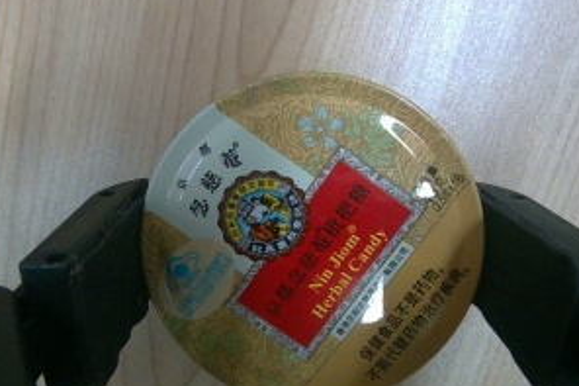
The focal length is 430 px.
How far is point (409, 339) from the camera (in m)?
0.08
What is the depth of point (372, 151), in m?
0.07
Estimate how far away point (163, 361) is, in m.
0.12
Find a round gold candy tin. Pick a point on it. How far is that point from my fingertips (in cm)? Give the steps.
Where the fingertips would meet: pixel (302, 222), depth ≈ 11.4 cm
Round gold candy tin: pixel (313, 220), depth ≈ 7.4 cm
Forward = object depth − fingertip depth = 7.4 − 11.4 = -4.0 cm
Right of the fingertips ≈ -0.1 cm
Down from the fingertips ≈ -0.3 cm
Straight-line distance = √(forward² + right² + down²) = √((-4.0)² + (-0.1)² + (-0.3)²) = 4.0 cm
